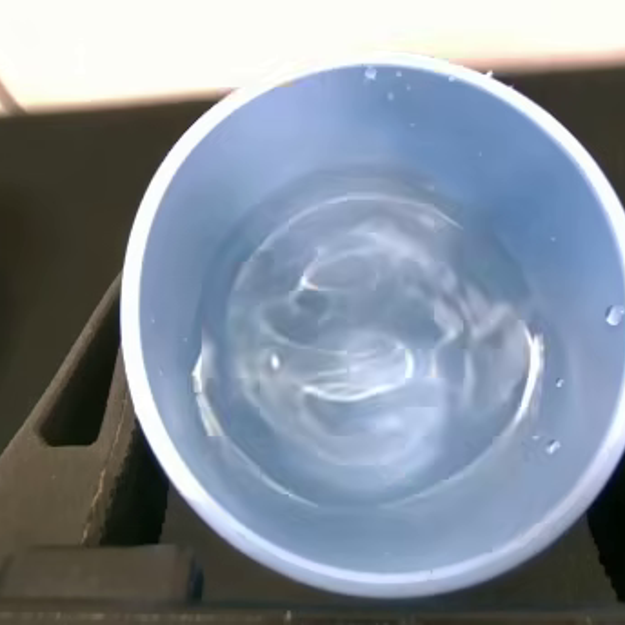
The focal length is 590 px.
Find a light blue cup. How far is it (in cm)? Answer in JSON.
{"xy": [404, 113], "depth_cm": 9.3}
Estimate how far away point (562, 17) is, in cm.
31.4
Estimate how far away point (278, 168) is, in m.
0.10
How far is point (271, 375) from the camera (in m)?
0.11
